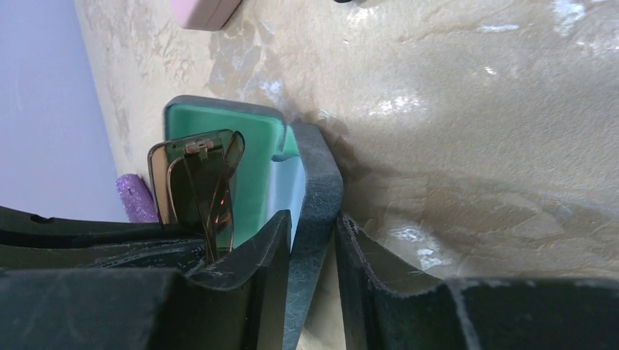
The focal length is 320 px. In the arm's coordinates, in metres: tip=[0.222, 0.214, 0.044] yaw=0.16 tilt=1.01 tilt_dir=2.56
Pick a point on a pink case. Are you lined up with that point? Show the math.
Pink case: at (203, 14)
Going straight down, the gripper lands at: (311, 235)
Offset right in the picture ≈ -0.111 m
Offset up in the picture ≈ 0.120 m
Picture right, in the arm's axes = (cos(yaw), sin(yaw)) = (cos(0.16), sin(0.16)) = (0.987, 0.159)
Picture up, in the arm's axes = (-sin(yaw), cos(yaw)) = (-0.159, 0.987)
Move = offset right * picture right + offset up * picture up = -0.111 * (0.987, 0.159) + 0.120 * (-0.159, 0.987) = (-0.129, 0.101) m
Goal = tip + move = (0.222, 0.214) + (-0.129, 0.101) = (0.093, 0.315) m
Distance to move = sqrt((-0.129)^2 + 0.101^2) = 0.164 m
Lined up (within 0.02 m)? 0.164 >= 0.02, so no
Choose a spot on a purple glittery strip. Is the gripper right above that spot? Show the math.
Purple glittery strip: at (138, 203)
Going straight down, the gripper lands at: (311, 235)
Offset right in the picture ≈ -0.379 m
Offset up in the picture ≈ -0.066 m (measured parallel to the ground, though from here the point appears above the landing spot)
Picture right, in the arm's axes = (cos(yaw), sin(yaw)) = (cos(0.16), sin(0.16)) = (0.987, 0.159)
Picture up, in the arm's axes = (-sin(yaw), cos(yaw)) = (-0.159, 0.987)
Move = offset right * picture right + offset up * picture up = -0.379 * (0.987, 0.159) + (-0.066) * (-0.159, 0.987) = (-0.364, -0.125) m
Goal = tip + move = (0.222, 0.214) + (-0.364, -0.125) = (-0.142, 0.089) m
Distance to move = sqrt((-0.364)^2 + (-0.125)^2) = 0.385 m
Lined up (within 0.02 m)? 0.385 >= 0.02, so no
